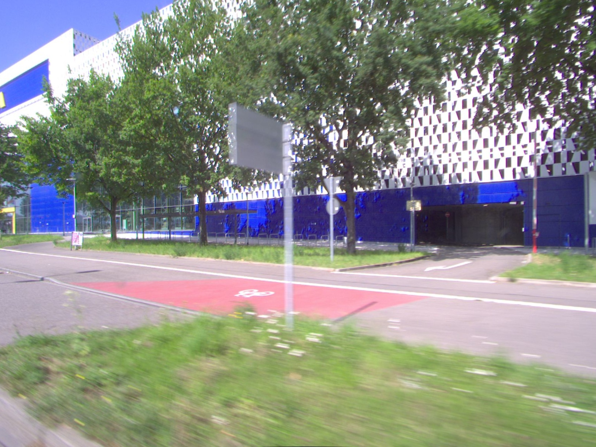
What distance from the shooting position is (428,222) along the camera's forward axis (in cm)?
4616

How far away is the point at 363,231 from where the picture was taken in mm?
32003

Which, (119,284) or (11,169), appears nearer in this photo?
(119,284)

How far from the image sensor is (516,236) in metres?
33.5

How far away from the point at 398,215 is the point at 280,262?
18.6 m

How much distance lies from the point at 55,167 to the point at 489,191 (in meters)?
32.1

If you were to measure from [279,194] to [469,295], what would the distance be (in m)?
30.3

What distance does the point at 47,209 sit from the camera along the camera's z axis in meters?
66.9

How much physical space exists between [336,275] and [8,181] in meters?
48.7

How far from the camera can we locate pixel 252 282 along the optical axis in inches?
406

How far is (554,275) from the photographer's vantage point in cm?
931

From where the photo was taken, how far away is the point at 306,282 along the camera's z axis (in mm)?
10266

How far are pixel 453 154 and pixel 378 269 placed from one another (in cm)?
1859

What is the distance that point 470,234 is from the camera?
35.1 meters

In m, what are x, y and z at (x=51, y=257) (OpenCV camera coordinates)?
(-12.44, 1.67, 18.66)

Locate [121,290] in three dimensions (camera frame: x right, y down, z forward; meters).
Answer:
(-4.55, 1.68, 9.51)

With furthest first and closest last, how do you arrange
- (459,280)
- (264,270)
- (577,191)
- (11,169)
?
(11,169), (577,191), (264,270), (459,280)

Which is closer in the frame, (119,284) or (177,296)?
(177,296)

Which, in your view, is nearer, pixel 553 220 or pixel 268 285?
pixel 268 285

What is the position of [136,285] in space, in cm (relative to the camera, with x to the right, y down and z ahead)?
(-455, 168, 1036)

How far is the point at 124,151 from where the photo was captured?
2282 centimetres

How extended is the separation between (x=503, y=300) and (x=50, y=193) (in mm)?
76447

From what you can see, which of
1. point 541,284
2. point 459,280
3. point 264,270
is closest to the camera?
point 541,284
